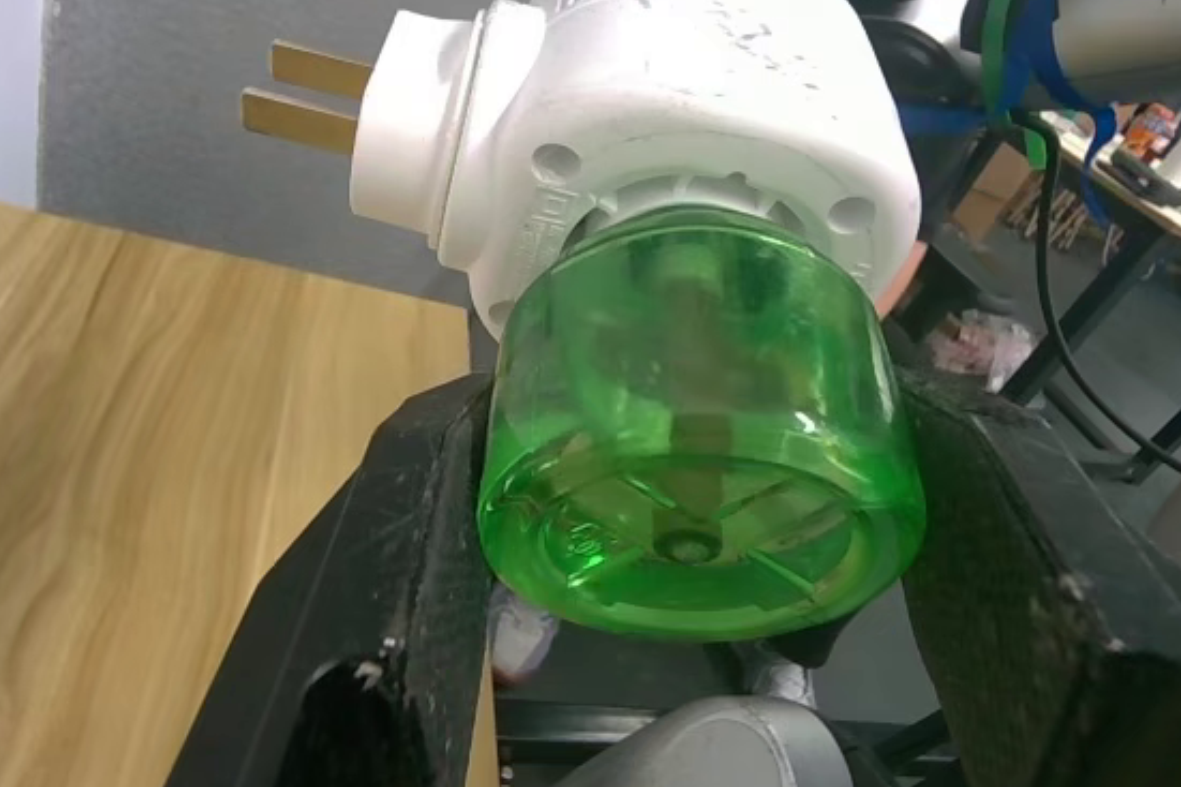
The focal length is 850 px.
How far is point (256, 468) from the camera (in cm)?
41.2
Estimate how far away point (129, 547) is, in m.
0.355
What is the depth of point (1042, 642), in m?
0.062
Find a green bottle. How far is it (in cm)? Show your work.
Location: (699, 470)
Edge pixels: (686, 637), (739, 216)
Apparent size = √((739 - 686)² + (637 - 216)²) = 424 px
Actual size ≈ 4.3 cm
Depth = focal length · actual size / apparent size = 850 · 4.3 / 424 = 8.6 cm
